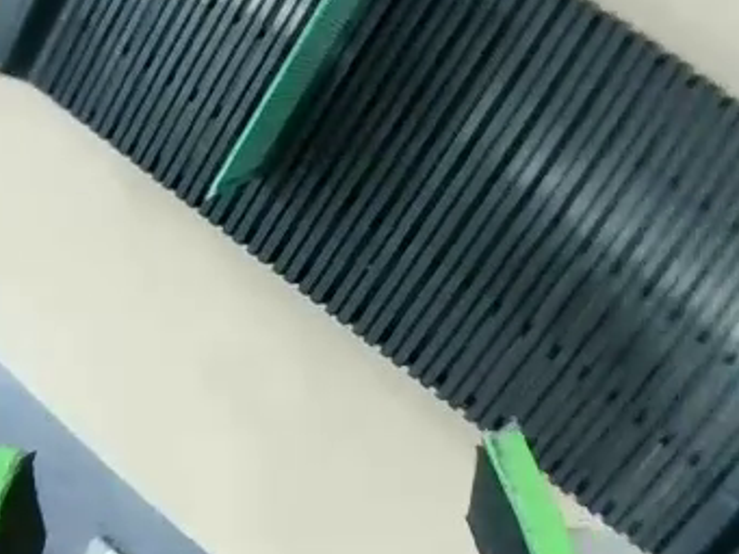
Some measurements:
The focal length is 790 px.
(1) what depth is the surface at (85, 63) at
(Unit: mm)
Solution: Approx. 381 millimeters
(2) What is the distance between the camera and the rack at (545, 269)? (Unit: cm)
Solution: Approx. 32.8 centimeters
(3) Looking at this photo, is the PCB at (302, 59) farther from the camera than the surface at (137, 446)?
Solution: No
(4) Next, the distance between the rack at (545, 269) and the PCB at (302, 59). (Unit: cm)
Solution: Approx. 13.4 centimeters
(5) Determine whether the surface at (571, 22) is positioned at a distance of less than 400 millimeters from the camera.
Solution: Yes
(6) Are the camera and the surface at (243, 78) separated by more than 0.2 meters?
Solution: Yes
